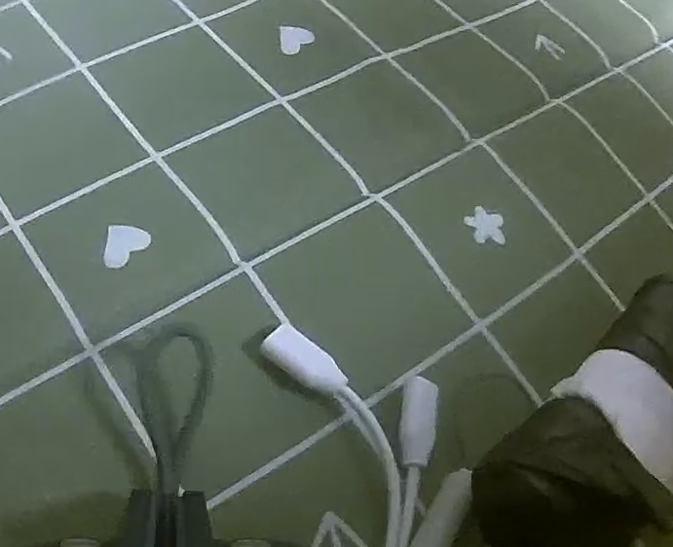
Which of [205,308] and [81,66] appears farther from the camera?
[81,66]

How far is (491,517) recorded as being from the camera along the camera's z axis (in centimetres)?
16.7

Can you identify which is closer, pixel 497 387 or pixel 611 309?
pixel 497 387

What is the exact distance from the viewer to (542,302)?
21.4 cm

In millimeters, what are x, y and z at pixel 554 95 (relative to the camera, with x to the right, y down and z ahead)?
(87, -69, 267)

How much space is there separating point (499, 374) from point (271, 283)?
0.07 meters

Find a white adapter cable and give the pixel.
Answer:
[329,385]

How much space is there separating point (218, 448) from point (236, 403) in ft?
0.04

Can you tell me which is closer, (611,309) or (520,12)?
(611,309)

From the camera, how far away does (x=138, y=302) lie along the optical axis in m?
0.19

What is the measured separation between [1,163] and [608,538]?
0.20m

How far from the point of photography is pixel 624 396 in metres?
0.16

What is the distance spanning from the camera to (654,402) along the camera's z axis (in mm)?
164

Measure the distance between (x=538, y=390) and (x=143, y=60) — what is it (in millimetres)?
165

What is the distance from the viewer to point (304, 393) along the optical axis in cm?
18.3

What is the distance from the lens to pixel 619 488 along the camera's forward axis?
0.490 feet

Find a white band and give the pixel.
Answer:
(647, 411)

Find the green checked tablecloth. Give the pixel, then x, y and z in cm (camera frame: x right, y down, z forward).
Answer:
[273, 133], at (-1.9, -4.4, 22.7)

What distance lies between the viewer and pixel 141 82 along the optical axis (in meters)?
0.23

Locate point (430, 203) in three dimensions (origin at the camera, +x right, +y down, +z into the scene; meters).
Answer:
(0.030, -0.022, 0.224)
